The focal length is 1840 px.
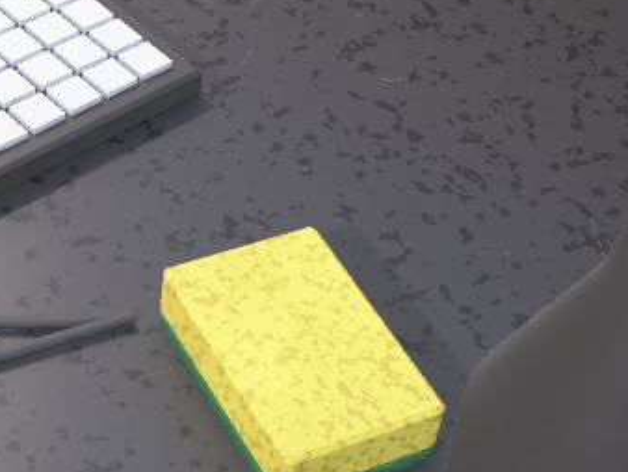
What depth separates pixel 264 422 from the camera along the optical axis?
2.064ft

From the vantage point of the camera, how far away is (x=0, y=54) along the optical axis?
768 millimetres

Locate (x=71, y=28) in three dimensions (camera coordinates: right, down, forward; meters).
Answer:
(-0.103, -0.088, 0.783)

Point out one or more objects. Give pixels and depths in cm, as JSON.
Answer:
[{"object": "sponge", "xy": [298, 367], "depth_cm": 64.8}]

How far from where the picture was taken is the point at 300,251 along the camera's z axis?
2.261 feet

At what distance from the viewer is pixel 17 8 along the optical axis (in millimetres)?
788

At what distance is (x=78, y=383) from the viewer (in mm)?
667

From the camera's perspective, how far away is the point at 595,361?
39.6 cm

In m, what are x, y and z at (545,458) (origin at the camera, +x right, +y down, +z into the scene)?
(0.051, 0.049, 0.406)

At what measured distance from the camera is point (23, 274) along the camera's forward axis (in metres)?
0.70

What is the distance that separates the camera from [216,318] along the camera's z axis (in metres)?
0.66
